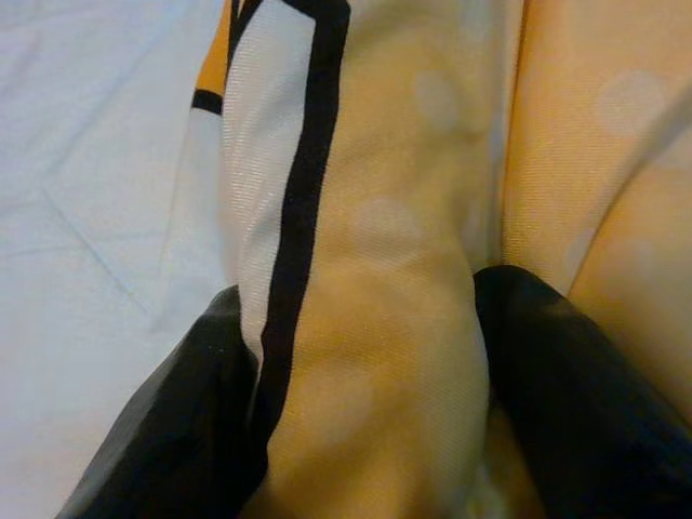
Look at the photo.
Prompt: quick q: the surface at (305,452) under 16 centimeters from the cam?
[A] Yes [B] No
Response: [A] Yes

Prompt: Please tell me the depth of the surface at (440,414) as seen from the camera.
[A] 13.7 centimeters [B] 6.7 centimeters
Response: [B] 6.7 centimeters

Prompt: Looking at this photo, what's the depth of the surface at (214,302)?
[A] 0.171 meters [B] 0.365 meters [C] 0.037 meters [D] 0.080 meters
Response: [D] 0.080 meters

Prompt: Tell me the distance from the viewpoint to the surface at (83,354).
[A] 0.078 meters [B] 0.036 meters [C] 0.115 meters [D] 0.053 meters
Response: [C] 0.115 meters

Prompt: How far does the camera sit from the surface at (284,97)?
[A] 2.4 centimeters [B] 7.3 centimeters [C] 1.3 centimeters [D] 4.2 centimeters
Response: [B] 7.3 centimeters

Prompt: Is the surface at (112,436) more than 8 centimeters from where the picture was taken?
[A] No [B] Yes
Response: [A] No

